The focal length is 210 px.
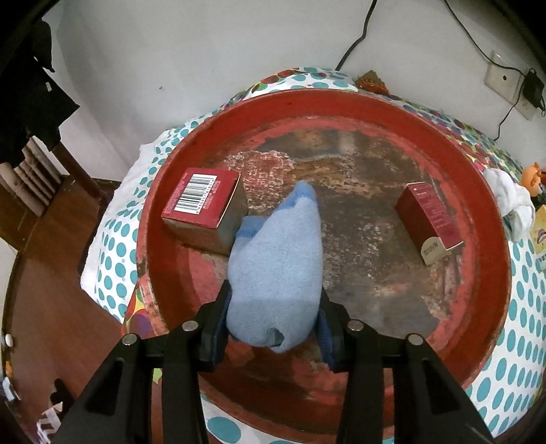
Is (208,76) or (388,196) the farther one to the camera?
(208,76)

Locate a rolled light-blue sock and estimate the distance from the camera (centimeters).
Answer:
[280, 246], 10.9 centimeters

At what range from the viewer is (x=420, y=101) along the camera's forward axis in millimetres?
271

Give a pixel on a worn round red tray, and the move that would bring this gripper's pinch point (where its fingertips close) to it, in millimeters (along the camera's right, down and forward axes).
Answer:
(341, 99), offset (88, -201, 86)

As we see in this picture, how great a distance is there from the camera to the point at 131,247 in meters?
0.290

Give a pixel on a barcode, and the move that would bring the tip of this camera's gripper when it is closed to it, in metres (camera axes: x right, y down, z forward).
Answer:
[201, 202], offset (-0.043, -0.053, -0.006)

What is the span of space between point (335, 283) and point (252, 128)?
0.192 m

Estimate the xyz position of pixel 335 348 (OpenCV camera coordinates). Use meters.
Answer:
(0.023, 0.043, 0.066)

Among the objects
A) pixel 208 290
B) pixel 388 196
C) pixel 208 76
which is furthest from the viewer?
pixel 208 76

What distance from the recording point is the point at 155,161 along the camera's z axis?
0.460 metres

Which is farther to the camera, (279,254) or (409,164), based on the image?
(409,164)

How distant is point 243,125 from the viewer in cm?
21.6

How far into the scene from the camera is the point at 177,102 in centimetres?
45.2

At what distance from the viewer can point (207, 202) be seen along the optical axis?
0.124m

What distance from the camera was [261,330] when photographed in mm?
83

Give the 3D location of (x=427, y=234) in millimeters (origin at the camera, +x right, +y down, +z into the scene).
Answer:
(118, 2, 129)

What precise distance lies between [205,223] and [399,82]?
0.412 meters

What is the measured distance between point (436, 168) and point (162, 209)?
290 millimetres

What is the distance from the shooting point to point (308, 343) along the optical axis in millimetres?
120

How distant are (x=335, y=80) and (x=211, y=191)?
283 mm
